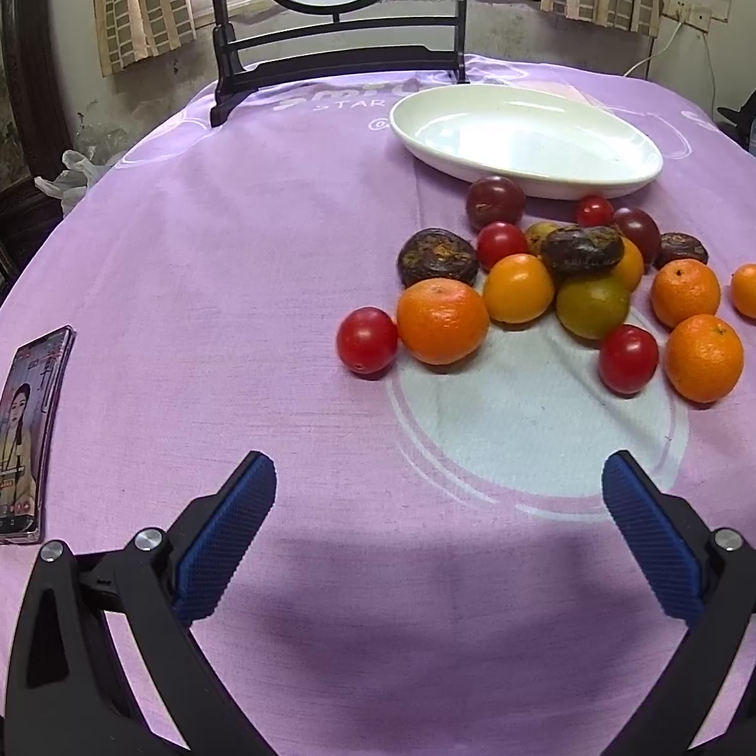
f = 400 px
[request] What's the grasp width for the smooth orange fruit at pixel x=442, y=317?
[A] 4.1 cm [B] 2.6 cm [C] 6.4 cm [D] 1.7 cm
[reply] A
[request] Where along the depth axis is the white plate at pixel x=560, y=147, counting from the camera?
[A] 51.2 cm [B] 23.6 cm [C] 34.8 cm
[reply] C
[request] how far apart the white plate at pixel x=560, y=147 and the smooth orange fruit at pixel x=442, y=317
[A] 15.1 cm [B] 27.9 cm
[reply] B
